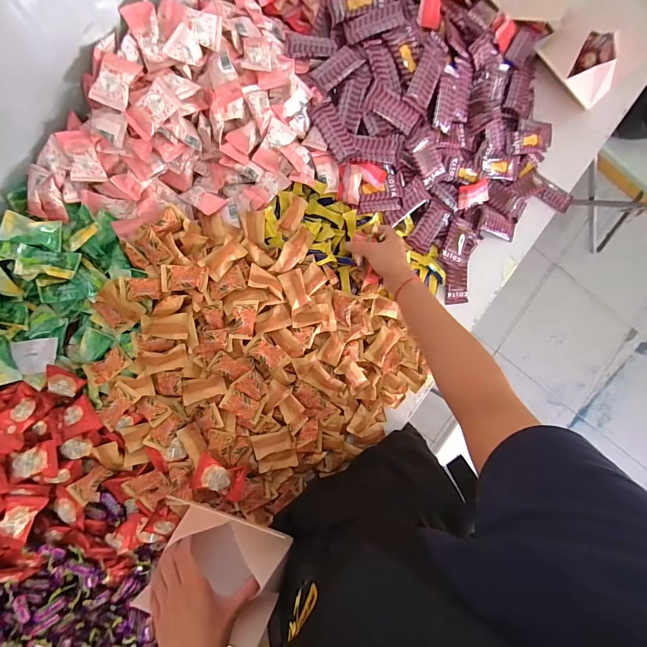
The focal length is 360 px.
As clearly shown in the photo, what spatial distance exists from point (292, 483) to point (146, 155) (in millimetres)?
566

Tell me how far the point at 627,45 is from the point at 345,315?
811 millimetres

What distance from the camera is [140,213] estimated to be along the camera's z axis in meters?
0.511

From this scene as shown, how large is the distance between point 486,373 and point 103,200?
56.2 centimetres

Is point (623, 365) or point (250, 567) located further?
point (623, 365)

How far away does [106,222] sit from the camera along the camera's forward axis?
0.508 meters

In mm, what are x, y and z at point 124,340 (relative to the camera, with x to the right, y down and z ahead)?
(-299, 25, 534)

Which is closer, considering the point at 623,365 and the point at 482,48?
the point at 482,48

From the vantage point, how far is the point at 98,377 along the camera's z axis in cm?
52.2

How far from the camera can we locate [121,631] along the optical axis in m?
0.585

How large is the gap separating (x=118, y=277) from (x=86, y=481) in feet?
1.063

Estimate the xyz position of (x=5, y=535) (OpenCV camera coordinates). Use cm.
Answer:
(-47.1, 31.4, 52.7)

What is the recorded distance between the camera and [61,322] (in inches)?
20.76

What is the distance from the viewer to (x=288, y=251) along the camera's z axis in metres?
0.540

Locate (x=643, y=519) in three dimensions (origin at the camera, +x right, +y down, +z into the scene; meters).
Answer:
(0.160, 0.098, 0.178)

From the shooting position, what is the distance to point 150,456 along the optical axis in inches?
21.84

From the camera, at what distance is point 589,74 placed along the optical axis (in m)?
0.704

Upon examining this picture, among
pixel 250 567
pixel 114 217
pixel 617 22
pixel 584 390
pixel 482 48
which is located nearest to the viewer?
pixel 250 567

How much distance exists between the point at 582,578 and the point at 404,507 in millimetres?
293

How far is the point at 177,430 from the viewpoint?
0.569 metres

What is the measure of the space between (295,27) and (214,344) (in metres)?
0.544

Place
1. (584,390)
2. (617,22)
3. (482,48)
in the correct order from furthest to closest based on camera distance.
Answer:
1. (584,390)
2. (617,22)
3. (482,48)

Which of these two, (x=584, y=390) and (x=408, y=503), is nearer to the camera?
(x=408, y=503)
